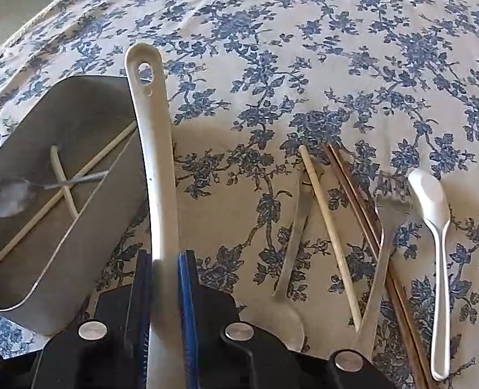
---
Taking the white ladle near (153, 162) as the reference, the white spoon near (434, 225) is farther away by 9 centimetres.
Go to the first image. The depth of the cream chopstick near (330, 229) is 23 centimetres.
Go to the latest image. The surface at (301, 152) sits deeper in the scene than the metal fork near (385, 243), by 5 centimetres.
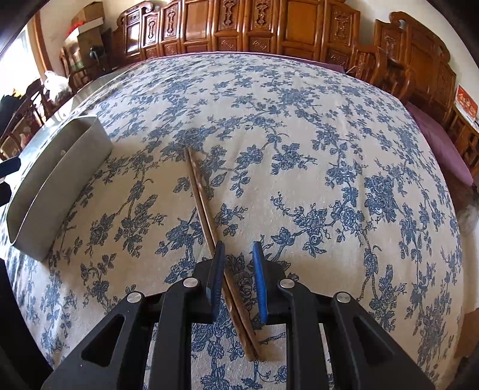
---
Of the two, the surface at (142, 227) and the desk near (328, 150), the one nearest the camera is the surface at (142, 227).
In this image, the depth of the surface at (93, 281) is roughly 12 centimetres.
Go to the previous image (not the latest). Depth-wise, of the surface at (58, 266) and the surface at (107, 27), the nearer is the surface at (58, 266).
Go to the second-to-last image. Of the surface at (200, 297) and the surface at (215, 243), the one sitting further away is the surface at (215, 243).
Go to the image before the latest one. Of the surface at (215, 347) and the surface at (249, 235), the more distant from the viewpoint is the surface at (249, 235).
